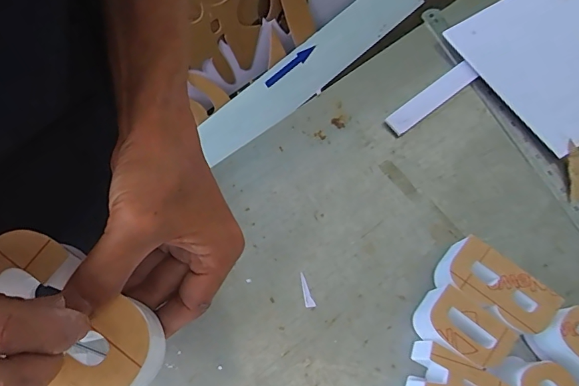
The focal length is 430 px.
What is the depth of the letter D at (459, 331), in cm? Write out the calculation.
Edge pixels: (421, 301), (503, 359)
True span ~ 10.6 cm
Span in the image = sqrt((503 - 421)**2 + (359 - 301)**2) = 100 px
Distance from the camera = focal length * true span / span in the image = 430 * 10.6 / 100 = 45.6 cm
